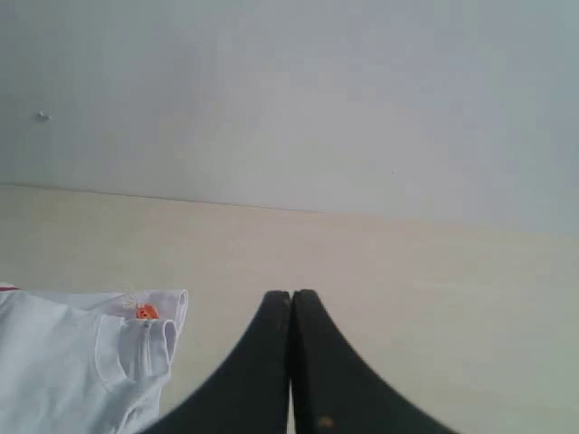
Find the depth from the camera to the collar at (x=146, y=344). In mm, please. 409 millimetres
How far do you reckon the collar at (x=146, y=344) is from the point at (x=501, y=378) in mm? 339 millimetres
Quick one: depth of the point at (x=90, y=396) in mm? 376 millimetres
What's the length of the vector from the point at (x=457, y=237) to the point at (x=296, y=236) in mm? 247 millimetres
